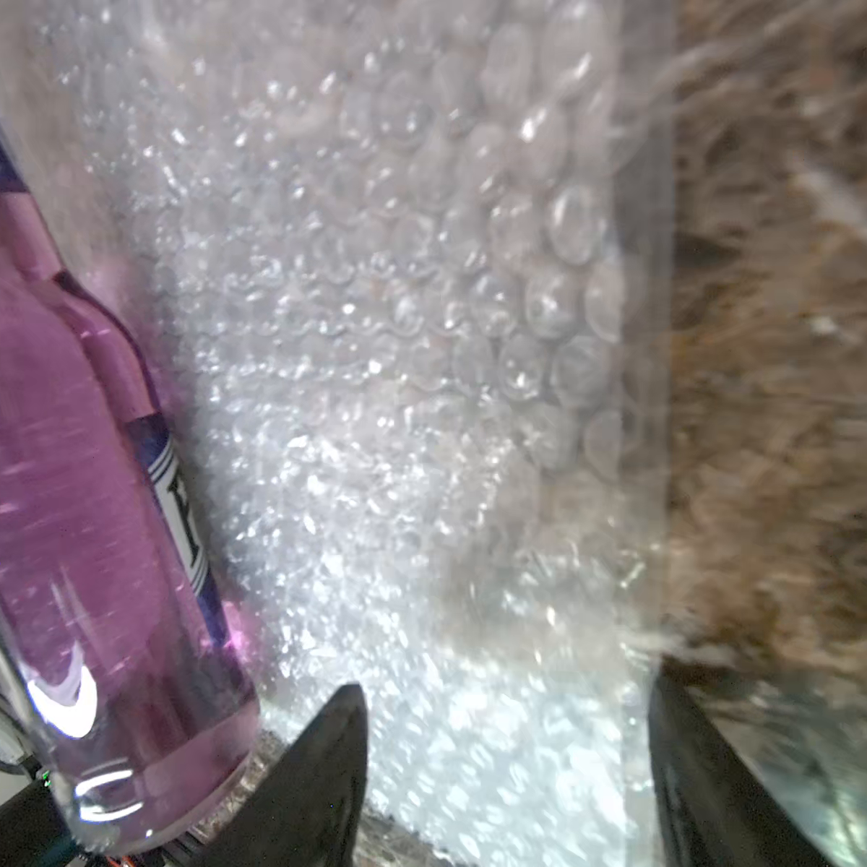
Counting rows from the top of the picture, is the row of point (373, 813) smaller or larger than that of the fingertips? larger
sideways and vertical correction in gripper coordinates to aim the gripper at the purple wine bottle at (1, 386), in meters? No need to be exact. left: 0.12 m and up: 0.05 m
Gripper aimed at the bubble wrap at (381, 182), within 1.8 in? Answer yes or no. no
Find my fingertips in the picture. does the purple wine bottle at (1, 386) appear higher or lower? higher
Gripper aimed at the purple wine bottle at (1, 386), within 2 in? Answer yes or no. no
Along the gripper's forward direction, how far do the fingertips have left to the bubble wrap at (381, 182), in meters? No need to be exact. ~0.04 m
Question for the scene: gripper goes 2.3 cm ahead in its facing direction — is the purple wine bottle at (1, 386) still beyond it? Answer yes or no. yes
